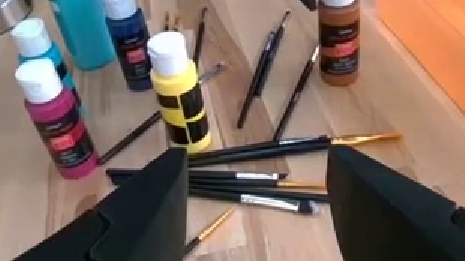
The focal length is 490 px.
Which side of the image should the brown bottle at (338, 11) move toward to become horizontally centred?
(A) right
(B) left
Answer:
B
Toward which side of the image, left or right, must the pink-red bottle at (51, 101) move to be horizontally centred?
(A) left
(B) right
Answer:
B
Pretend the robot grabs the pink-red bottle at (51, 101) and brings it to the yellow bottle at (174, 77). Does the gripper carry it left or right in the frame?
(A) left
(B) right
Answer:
B
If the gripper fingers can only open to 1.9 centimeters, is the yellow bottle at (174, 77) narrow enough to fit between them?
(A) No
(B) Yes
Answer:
A
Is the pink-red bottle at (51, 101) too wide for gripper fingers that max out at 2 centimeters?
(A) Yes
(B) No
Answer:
A
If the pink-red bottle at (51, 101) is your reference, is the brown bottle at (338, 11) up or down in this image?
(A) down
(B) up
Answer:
B
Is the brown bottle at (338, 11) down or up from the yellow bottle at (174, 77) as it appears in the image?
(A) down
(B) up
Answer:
B
